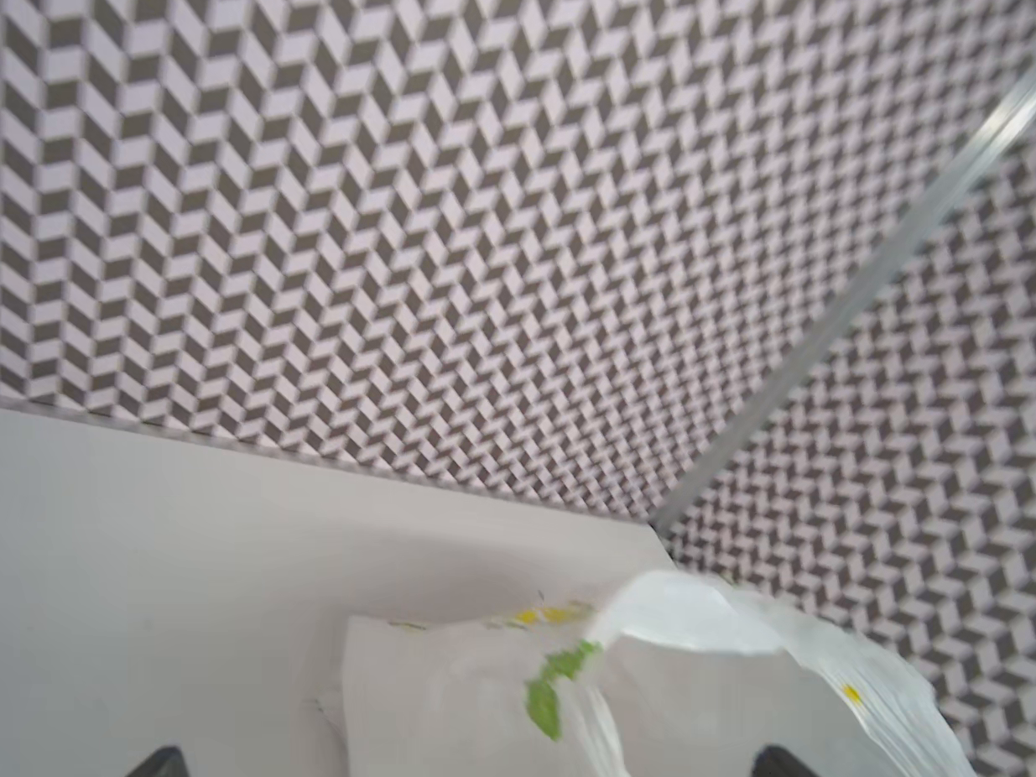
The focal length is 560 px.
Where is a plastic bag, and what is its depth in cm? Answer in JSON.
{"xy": [555, 738], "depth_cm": 23.6}
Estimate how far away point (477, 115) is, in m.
0.520
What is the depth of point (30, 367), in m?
0.541
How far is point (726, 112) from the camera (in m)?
0.585
